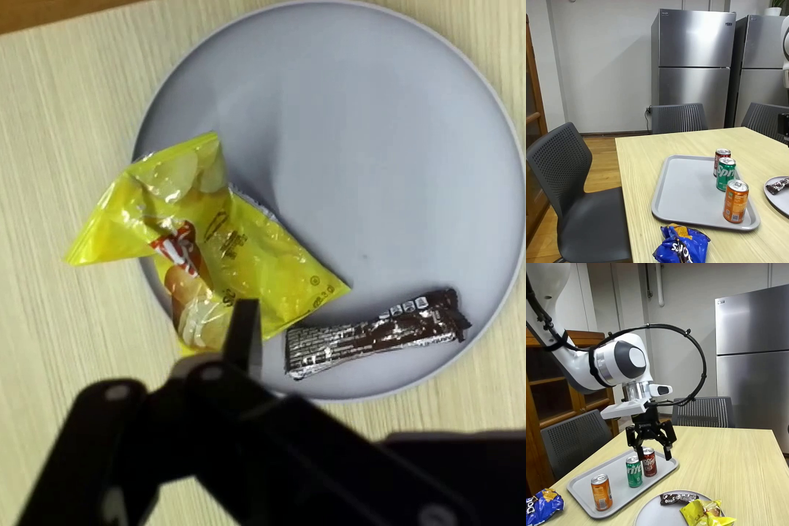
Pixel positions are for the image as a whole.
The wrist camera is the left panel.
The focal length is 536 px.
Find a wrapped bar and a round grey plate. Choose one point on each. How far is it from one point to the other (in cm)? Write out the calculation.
Wrapped bar: at (377, 331), depth ≈ 36.7 cm
Round grey plate: at (373, 167), depth ≈ 35.1 cm
Offset in the image plane ≈ 11.0 cm
Depth offset = 36.7 - 35.1 = 1.6 cm
Straight-line distance = √(offset in the image plane² + depth offset²) = √(11.0² + 1.6²) = 11.1 cm
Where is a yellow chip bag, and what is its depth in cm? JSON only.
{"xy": [220, 248], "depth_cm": 34.1}
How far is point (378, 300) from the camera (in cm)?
36.8
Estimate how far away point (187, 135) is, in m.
0.370
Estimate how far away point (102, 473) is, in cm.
8.7
